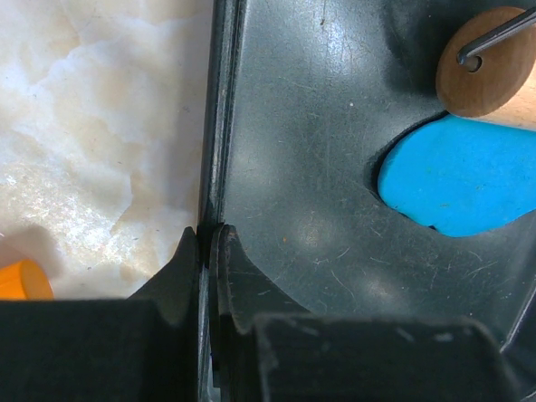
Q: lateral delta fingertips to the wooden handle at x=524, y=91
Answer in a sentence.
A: The left-right offset of the wooden handle at x=524, y=91 with respect to the end effector is 10.7 centimetres right.
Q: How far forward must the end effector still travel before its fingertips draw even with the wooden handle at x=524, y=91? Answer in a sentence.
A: The gripper's remaining advance to be level with the wooden handle at x=524, y=91 is 2.8 centimetres.
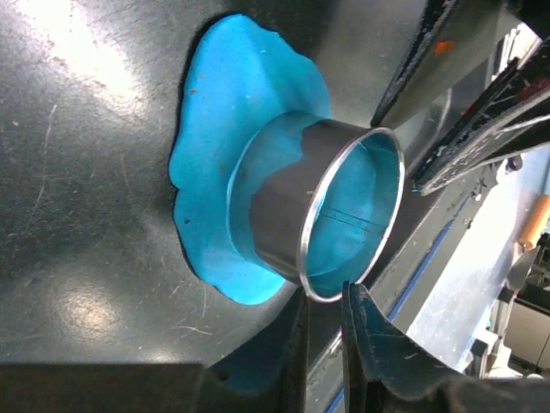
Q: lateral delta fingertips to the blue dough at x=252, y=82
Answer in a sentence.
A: The left-right offset of the blue dough at x=252, y=82 with respect to the end effector is 2.7 centimetres left.
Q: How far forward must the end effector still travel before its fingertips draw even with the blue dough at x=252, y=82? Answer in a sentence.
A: The gripper's remaining advance to be level with the blue dough at x=252, y=82 is 5.3 centimetres.
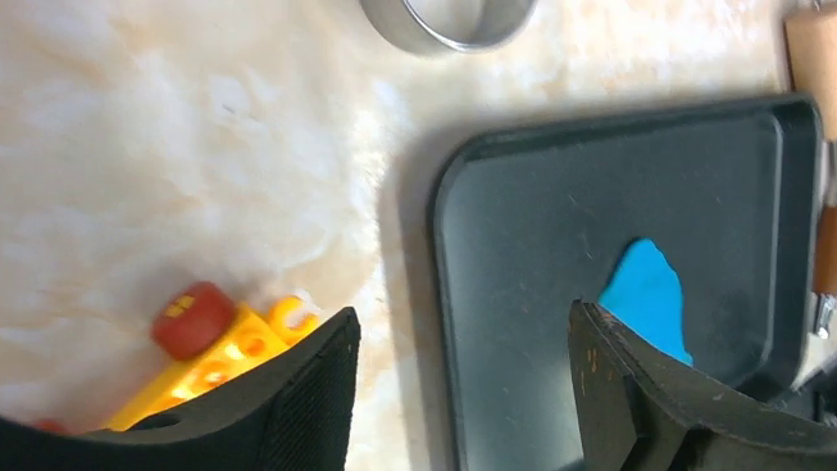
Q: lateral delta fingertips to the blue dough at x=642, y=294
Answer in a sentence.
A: The left-right offset of the blue dough at x=642, y=294 with respect to the end effector is 10.8 centimetres right.
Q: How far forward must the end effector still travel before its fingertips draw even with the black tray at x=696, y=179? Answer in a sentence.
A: The gripper's remaining advance to be level with the black tray at x=696, y=179 is 19.1 centimetres.
